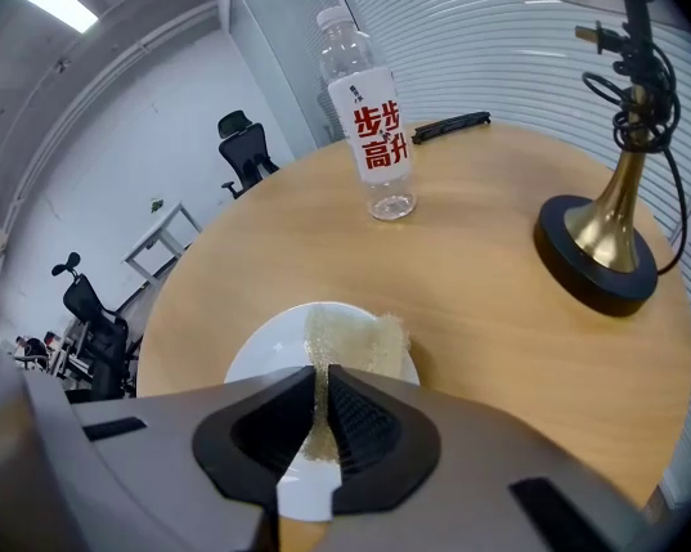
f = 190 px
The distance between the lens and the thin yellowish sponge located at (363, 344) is 5.2 inches.
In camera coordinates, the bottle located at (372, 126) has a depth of 5.9 inches.
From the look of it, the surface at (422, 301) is 6.0 inches from the camera.
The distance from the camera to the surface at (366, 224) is 9.6 inches.
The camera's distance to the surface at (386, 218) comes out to 9.0 inches.
